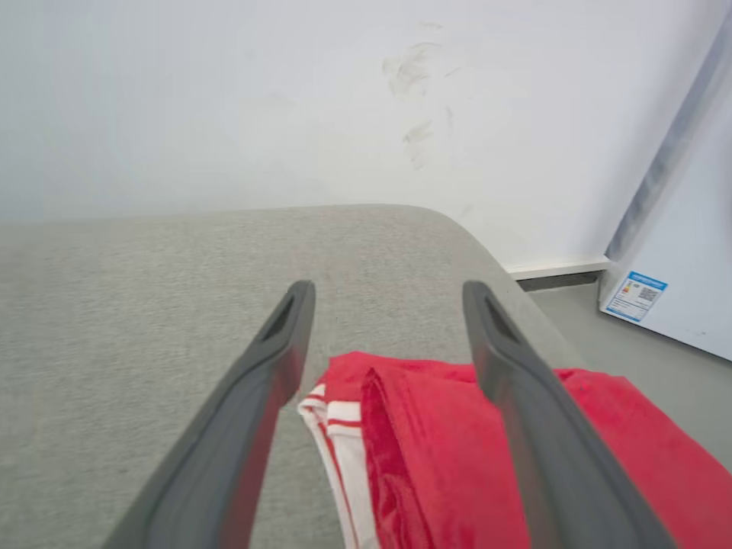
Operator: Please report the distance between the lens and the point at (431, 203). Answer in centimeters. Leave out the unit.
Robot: 65.0
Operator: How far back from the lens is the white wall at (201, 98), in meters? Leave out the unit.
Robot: 0.475
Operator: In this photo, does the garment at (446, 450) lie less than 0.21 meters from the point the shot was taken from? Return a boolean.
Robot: true
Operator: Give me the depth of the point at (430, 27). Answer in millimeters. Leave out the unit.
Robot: 483
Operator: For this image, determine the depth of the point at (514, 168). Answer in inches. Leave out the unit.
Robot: 25.4
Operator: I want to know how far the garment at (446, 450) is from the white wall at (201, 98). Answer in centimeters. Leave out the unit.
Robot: 49.8
